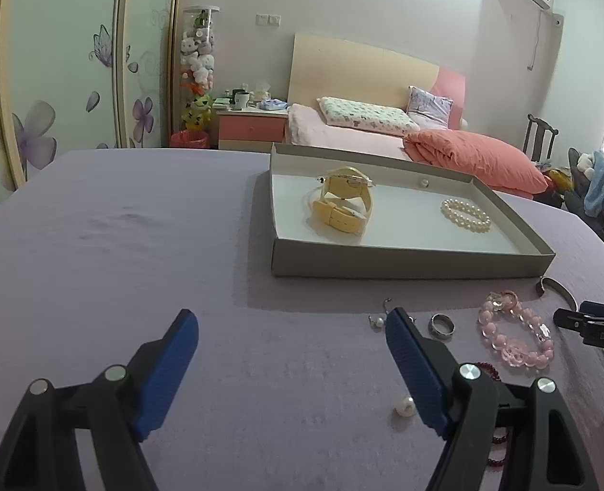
Query: Depth check: which is nearer the camera, the earring @ (x=377, y=319) or the loose pearl @ (x=404, y=407)? Tell me briefly.
Result: Pretty sure it's the loose pearl.
Query: Does the camera see the grey cardboard tray @ (x=390, y=262) at a greater distance than the pink nightstand @ (x=251, y=127)?
Result: nope
Query: Report the depth value at the spot at (x=86, y=172). Tell me briefly.
Result: Depth: 31.9 cm.
Query: The coral pillow @ (x=475, y=158) farther than the spot at (x=70, y=153) by? Tell me briefly.
Result: Depth difference is 76.2 cm.
Query: What's the camera's distance to the spot at (x=319, y=355)? Tell me briefly.
Result: 17.5 cm or so.
Query: Where along the depth axis is the spot at (x=447, y=385), counting from the camera? Tell me briefly.
Result: Somewhere near 6.9 cm.
